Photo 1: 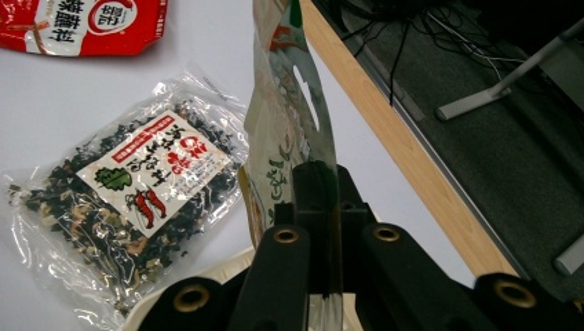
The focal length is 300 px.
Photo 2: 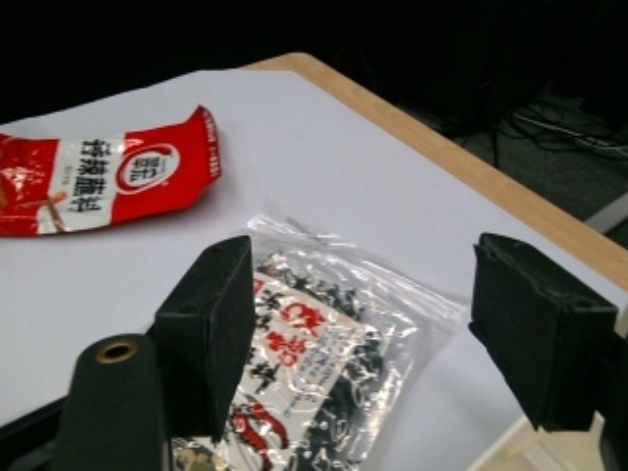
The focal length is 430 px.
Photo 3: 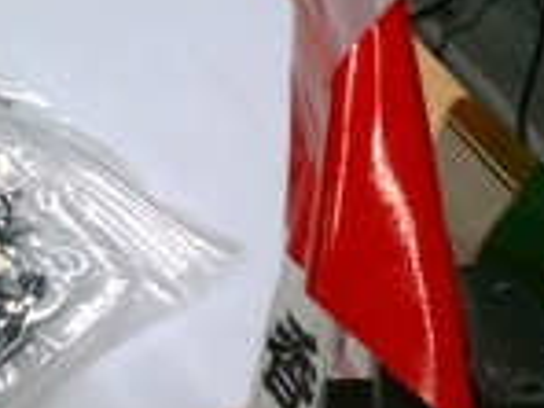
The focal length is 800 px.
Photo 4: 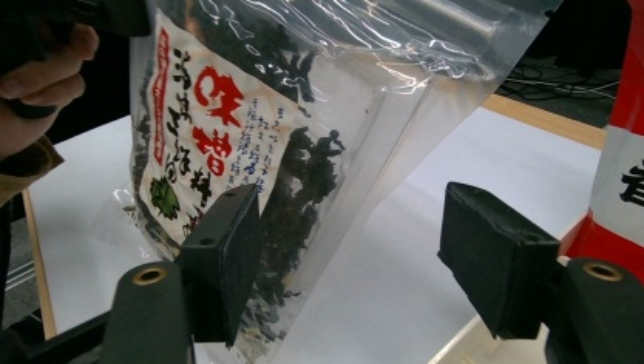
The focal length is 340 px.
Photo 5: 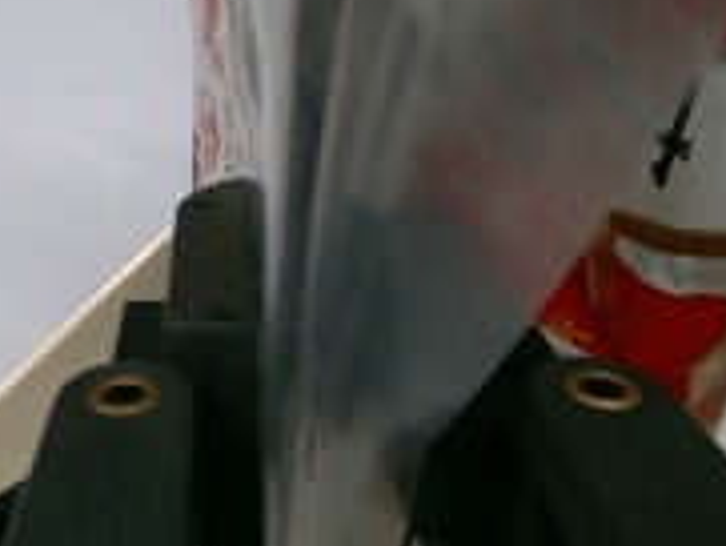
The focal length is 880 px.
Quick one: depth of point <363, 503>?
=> 84 millimeters.
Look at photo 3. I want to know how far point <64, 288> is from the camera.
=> 319 millimeters.
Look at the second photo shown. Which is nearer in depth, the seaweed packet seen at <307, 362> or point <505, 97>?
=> The seaweed packet seen at <307, 362>.
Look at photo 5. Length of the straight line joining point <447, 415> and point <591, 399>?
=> 14 millimeters.
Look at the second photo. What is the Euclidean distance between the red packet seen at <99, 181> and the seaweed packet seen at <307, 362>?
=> 280 millimeters.
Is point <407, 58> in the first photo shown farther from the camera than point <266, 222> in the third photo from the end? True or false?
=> True.
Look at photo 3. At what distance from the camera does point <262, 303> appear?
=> 345 millimeters.
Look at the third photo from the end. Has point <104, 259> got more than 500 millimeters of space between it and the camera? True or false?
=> False.
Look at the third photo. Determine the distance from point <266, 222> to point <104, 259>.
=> 77 millimeters.
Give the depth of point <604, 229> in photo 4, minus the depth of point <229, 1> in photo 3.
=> -250 millimeters.
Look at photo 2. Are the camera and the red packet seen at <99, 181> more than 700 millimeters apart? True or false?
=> False.
